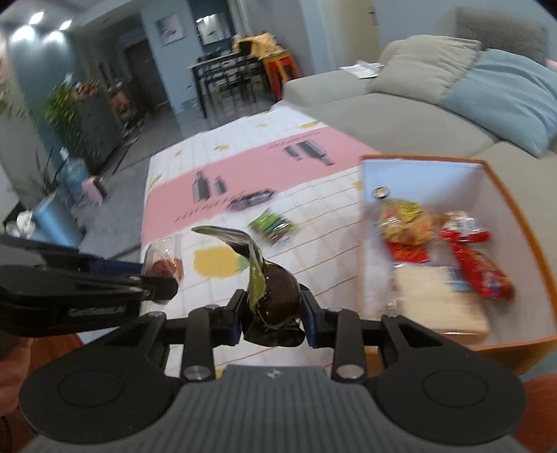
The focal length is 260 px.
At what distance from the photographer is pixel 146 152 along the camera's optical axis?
265.7 cm

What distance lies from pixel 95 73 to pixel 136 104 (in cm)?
129.6

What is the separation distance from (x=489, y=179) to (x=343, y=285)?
0.936ft

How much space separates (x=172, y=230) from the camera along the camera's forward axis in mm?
541

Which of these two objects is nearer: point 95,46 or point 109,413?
point 109,413

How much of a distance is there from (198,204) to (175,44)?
4.92m

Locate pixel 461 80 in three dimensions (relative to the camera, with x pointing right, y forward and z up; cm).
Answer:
(69.4, 65.8, 58.0)

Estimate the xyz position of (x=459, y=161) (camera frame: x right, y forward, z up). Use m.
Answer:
(0.283, 0.319, 0.114)

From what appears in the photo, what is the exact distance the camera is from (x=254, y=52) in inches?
102.99

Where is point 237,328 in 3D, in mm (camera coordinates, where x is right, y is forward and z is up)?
(-15, 98, -37)

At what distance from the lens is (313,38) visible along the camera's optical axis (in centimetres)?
210.3

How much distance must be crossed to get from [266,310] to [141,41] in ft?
19.37

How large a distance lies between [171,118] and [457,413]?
4632 mm

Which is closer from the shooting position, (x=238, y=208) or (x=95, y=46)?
(x=238, y=208)

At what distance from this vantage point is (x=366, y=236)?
40.5cm

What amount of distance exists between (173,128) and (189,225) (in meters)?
3.29

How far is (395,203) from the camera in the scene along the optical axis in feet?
1.24

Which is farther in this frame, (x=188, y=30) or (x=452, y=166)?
(x=188, y=30)

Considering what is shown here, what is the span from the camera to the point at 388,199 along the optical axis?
40.2 cm

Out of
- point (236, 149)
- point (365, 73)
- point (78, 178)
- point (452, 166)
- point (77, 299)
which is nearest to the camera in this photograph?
point (77, 299)

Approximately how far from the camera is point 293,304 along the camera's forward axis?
4.70 inches

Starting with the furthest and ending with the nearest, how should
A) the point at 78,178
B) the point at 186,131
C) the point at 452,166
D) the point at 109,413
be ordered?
1. the point at 186,131
2. the point at 78,178
3. the point at 452,166
4. the point at 109,413

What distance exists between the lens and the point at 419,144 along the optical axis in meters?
0.60
